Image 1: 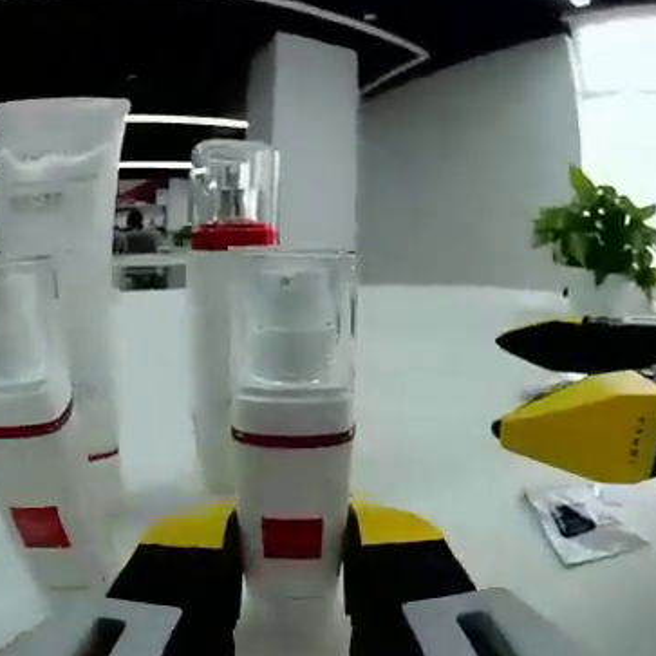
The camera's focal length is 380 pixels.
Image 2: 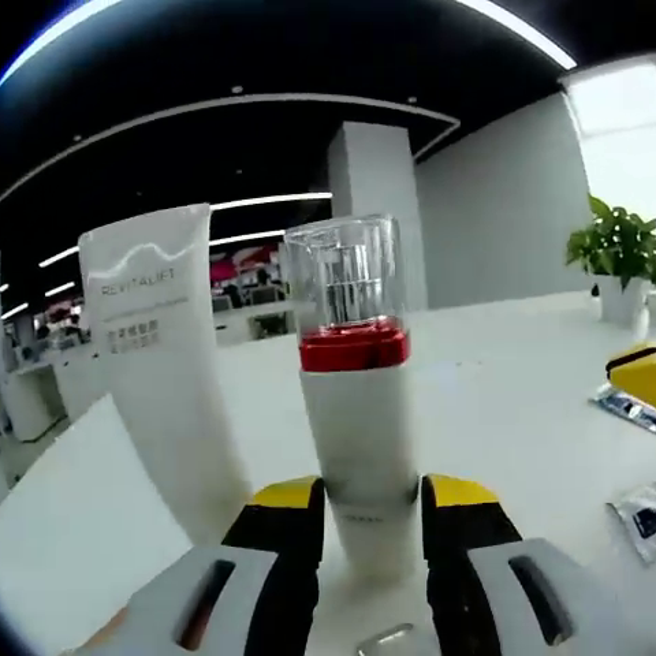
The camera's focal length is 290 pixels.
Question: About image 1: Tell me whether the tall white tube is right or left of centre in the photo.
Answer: left

